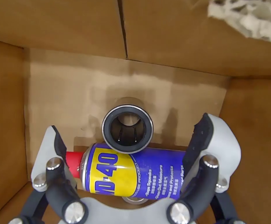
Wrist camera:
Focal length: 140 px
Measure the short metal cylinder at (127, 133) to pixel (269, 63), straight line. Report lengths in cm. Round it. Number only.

15

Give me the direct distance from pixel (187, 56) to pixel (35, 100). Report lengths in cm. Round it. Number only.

21

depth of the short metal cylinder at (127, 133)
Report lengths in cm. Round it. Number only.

18

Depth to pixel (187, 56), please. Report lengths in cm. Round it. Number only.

13

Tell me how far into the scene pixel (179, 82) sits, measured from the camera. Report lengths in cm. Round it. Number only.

20

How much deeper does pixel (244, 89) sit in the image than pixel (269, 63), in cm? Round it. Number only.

7

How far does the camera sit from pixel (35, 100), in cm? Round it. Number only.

20

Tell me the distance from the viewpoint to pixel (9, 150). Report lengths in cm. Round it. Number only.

18

